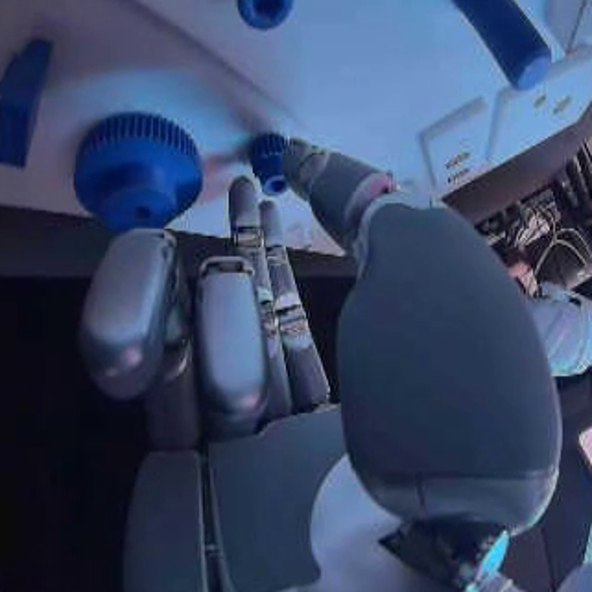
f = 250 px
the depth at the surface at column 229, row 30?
6.3 centimetres
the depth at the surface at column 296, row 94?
9.7 centimetres
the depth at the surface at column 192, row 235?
19.0 centimetres
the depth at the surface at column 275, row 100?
9.8 centimetres
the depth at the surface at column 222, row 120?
10.3 centimetres
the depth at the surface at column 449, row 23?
6.5 centimetres
